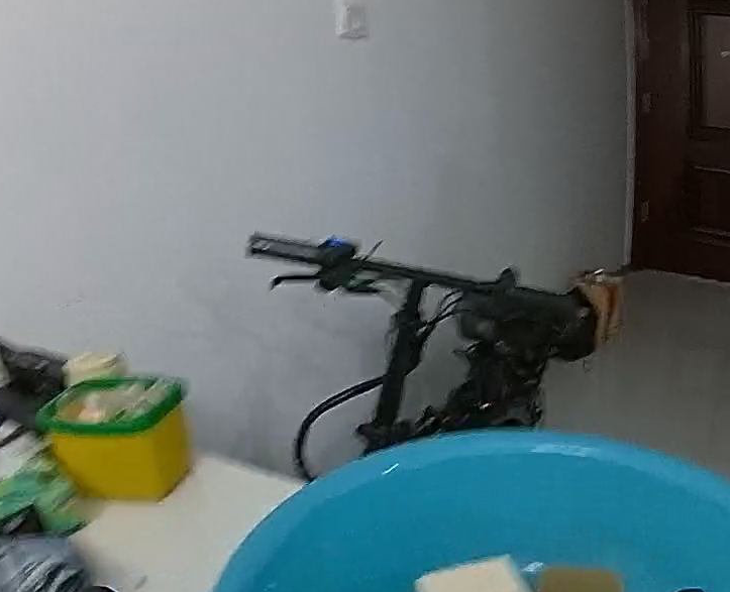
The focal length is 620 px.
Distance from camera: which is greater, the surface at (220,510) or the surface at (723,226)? The surface at (723,226).
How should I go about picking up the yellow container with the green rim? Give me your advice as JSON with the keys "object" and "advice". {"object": "yellow container with green rim", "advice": "Hold it by both sides and keep it upright so that nothing inside spills out."}
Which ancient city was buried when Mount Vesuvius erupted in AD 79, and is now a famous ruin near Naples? Pompeii was buried by the eruption of Mount Vesuvius in AD 79.
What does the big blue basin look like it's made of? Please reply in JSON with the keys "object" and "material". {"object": "blue basin", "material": "plastic"}
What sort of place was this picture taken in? Indoors, in a room with plain pale walls
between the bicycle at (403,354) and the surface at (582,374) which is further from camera The surface at (582,374).
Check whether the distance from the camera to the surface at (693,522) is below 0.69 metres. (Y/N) Y.
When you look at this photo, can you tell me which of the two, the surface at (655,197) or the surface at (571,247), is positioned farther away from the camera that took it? The surface at (655,197).
